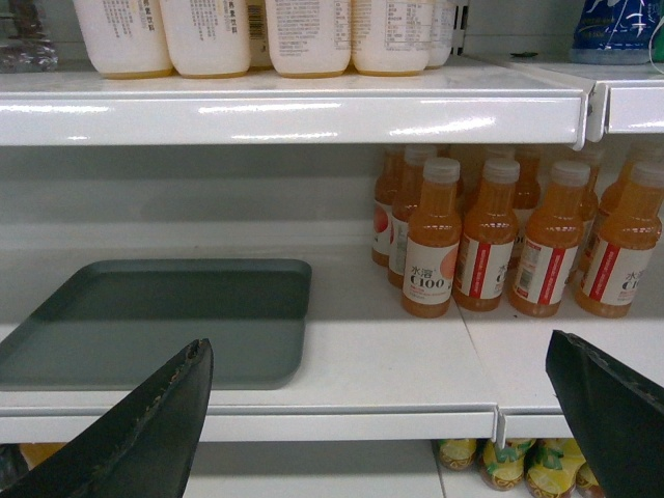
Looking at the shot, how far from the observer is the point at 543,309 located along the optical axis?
526 mm

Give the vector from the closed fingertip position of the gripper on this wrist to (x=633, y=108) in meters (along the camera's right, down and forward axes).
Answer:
(0.178, -0.116, 0.162)

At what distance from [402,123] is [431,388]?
28.1 cm

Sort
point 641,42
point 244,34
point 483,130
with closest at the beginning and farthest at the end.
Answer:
point 483,130 < point 244,34 < point 641,42

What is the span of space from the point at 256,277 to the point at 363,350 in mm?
211

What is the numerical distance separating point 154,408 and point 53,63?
46.1 cm

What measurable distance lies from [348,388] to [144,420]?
37.4 cm

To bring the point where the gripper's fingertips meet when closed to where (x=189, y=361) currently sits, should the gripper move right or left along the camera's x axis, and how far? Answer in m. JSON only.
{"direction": "left", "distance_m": 0.040}

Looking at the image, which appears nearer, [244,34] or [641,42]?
[244,34]

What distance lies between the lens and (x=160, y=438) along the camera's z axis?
75 mm

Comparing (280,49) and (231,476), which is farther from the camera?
(231,476)

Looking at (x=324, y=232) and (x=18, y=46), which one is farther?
(x=324, y=232)

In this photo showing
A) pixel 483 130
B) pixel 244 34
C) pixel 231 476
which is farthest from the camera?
pixel 231 476

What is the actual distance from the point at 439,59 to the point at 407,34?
85mm

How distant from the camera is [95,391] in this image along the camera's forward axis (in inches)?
16.84

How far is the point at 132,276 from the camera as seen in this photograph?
2.022ft

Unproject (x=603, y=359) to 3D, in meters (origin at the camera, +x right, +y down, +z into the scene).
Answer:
(0.058, 0.023, 0.090)

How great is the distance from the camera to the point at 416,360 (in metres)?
0.46

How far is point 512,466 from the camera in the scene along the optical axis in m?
0.59

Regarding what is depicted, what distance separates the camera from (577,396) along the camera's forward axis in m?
0.09

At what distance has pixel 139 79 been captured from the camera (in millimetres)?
328

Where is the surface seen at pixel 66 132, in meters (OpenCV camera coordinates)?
(-0.169, -0.077, 0.259)

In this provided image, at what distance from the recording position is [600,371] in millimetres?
85

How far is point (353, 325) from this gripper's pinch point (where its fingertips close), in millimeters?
421

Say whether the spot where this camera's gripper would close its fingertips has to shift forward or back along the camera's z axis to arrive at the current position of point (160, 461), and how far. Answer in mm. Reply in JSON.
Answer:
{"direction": "back", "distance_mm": 26}

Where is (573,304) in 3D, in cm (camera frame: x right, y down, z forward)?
(31.1, 6.5, 55.2)

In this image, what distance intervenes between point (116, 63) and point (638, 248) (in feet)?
1.83
